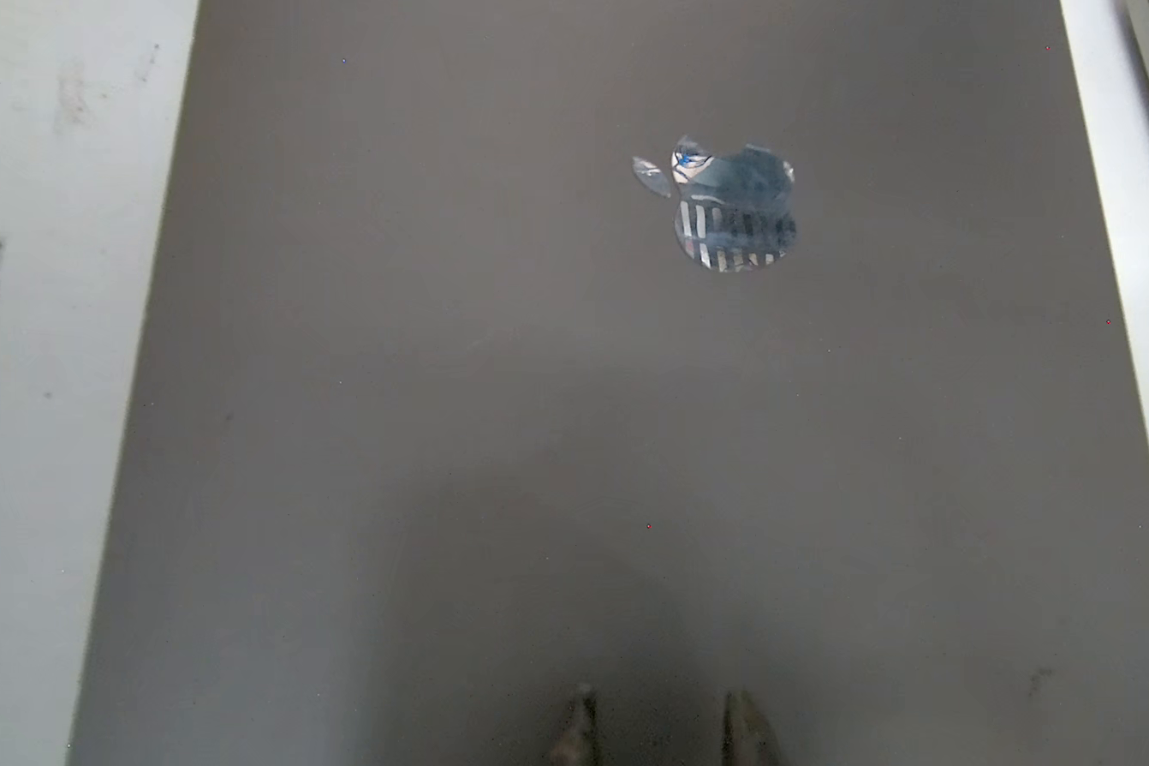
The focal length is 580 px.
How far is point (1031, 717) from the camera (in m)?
0.117
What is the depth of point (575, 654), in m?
0.100
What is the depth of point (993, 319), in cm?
13.5
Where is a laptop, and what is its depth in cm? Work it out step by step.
Pixel: (638, 422)
Opposite edges: (132, 402), (1137, 402)
Size in pixels = 1137 − 132 = 1005 px
Physical size ≈ 20.6 cm
Depth = focal length × physical size / size in pixels = 580 × 20.6 / 1005 = 11.9 cm
